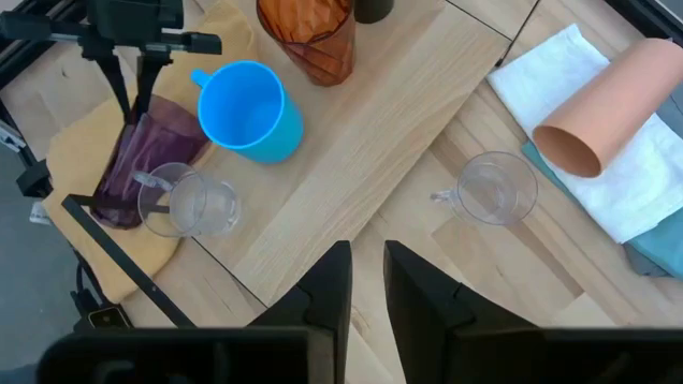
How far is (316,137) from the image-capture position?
1.335ft

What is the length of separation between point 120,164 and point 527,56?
0.512 m

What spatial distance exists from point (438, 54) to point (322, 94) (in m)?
0.141

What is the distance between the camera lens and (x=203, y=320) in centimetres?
43.8

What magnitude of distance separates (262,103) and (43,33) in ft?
0.642

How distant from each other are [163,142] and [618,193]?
1.697 ft

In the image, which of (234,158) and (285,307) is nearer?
(285,307)

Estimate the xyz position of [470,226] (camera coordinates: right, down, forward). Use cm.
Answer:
(15.3, 4.1, 41.2)

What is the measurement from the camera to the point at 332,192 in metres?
0.395

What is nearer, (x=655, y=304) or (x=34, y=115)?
(x=655, y=304)

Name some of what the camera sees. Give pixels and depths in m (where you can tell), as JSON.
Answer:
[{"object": "clear cup", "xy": [203, 204]}, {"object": "peach cup", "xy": [610, 101], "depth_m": 0.334}, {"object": "clear mug", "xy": [494, 190]}]

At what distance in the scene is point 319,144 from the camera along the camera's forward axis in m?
0.405

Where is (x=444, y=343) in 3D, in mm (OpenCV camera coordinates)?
(19, 28, 63)

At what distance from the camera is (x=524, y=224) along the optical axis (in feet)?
1.327

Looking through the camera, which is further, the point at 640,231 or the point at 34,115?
the point at 34,115

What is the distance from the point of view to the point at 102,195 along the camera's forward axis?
0.416 m

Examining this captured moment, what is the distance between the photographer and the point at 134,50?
19.74 inches

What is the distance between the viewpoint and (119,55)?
0.506m
